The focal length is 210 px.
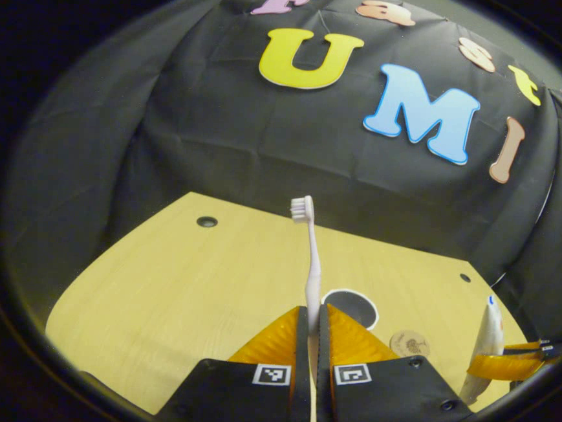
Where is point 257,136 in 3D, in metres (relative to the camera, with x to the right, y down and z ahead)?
(-0.083, -0.279, 0.648)

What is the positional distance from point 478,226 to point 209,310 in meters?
0.99

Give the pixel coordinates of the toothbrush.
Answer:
(312, 255)

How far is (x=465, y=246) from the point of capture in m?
0.61

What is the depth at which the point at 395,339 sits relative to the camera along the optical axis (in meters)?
0.27

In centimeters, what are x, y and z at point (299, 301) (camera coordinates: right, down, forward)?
(3.0, 19.5, 35.9)

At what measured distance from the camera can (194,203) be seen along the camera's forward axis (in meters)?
0.66

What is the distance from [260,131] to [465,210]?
2.721ft

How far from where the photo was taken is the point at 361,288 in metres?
0.42

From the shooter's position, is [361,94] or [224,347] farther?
[361,94]

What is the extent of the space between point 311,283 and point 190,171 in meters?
0.75

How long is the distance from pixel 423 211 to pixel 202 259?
721 mm

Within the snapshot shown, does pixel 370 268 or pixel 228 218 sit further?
pixel 228 218

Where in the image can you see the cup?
(350,307)

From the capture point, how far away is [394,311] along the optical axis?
0.35 meters

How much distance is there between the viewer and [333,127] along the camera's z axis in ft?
1.93

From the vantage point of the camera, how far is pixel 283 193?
704mm

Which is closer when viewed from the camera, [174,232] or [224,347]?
[224,347]

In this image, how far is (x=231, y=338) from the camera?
252 mm
